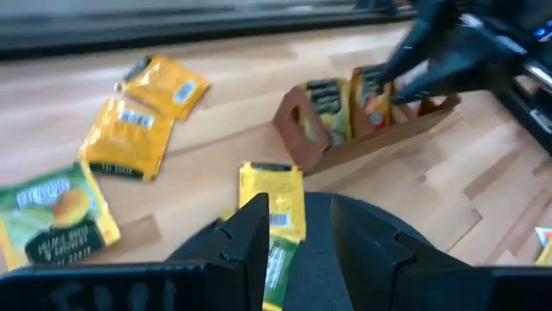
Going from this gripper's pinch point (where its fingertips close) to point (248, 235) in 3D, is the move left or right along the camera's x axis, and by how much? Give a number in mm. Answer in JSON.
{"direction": "left", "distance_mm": 18}

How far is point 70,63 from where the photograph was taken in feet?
0.90

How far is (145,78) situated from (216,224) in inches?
6.73

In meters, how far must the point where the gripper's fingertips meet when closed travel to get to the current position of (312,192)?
0.19

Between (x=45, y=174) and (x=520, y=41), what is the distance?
0.36 meters

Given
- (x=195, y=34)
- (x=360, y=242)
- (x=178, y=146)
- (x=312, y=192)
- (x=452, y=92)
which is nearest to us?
(x=360, y=242)

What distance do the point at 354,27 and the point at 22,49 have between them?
45.9cm

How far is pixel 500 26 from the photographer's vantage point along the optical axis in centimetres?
19.6

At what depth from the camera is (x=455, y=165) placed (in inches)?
15.79

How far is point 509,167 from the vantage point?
443mm

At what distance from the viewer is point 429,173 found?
0.37 meters

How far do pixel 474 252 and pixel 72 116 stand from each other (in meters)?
0.46

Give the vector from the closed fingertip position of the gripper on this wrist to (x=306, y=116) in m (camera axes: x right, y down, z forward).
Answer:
(0.017, -0.060, 0.162)

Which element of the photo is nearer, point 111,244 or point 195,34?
point 111,244

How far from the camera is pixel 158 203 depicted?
0.24 metres

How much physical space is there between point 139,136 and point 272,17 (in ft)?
0.84

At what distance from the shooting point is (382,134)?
32.0cm

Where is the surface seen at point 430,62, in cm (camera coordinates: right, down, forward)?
(13.7, -8.6, 24.9)

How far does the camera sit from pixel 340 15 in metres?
0.47

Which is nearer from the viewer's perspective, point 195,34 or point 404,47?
point 404,47

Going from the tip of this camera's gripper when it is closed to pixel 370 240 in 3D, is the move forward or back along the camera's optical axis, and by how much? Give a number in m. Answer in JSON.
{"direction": "back", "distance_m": 0.038}

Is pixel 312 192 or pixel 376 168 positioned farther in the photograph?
pixel 376 168

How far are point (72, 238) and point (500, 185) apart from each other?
20.83 inches

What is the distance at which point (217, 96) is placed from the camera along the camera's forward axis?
317 mm

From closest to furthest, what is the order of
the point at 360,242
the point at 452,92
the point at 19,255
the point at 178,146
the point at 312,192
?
the point at 360,242, the point at 19,255, the point at 452,92, the point at 178,146, the point at 312,192

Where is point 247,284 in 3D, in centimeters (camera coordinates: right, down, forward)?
(-0.7, 2.9, 6.5)

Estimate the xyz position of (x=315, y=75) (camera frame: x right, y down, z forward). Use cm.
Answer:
(5.2, -11.6, 39.2)
